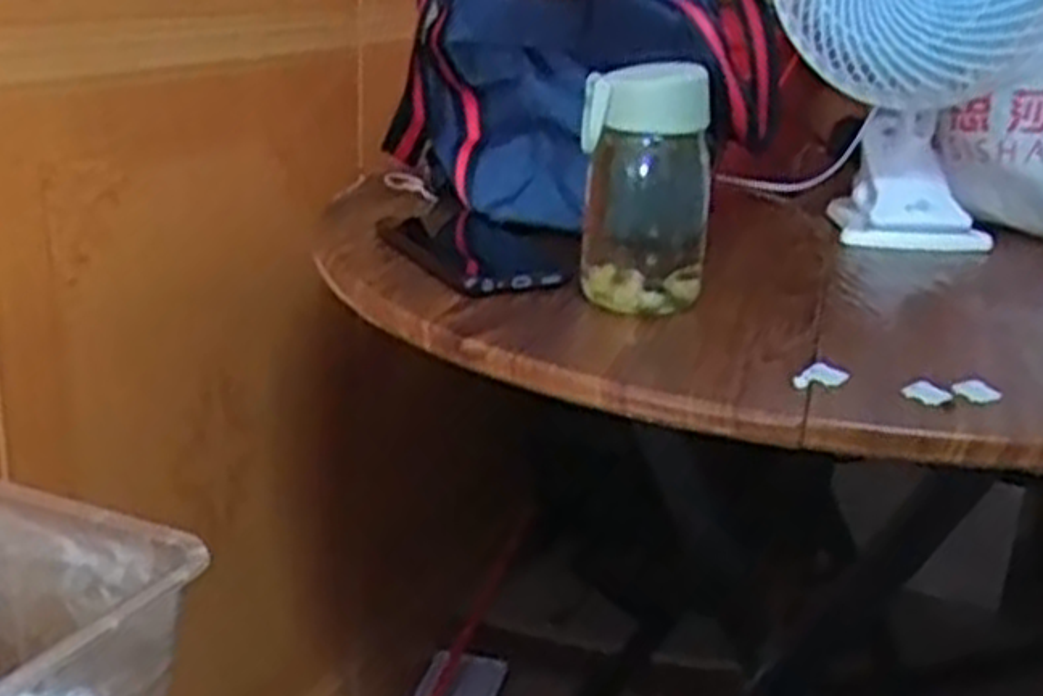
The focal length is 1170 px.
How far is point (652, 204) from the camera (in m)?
0.653
